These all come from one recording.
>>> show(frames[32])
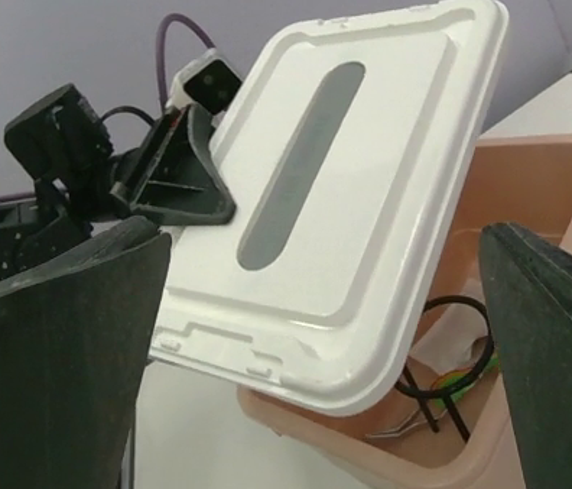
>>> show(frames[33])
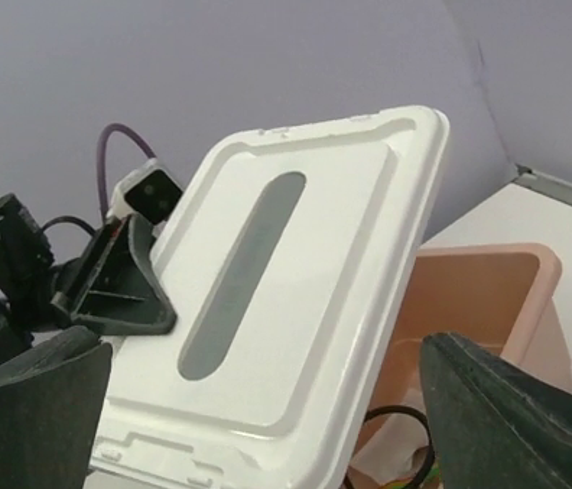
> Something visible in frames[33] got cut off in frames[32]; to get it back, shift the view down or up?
Up
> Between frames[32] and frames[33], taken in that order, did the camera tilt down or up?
Up
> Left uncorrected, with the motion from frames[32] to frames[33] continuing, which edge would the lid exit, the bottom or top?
Bottom
